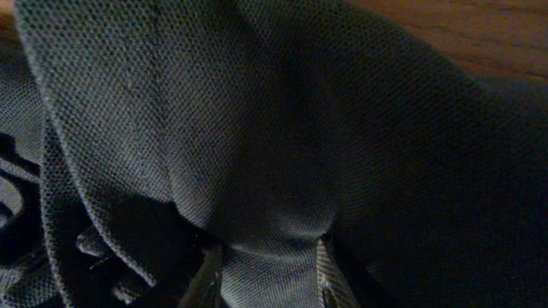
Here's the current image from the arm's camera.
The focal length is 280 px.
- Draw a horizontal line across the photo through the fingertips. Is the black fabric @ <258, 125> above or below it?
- above
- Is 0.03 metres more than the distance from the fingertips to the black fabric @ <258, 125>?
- no
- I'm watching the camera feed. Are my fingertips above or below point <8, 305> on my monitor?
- above
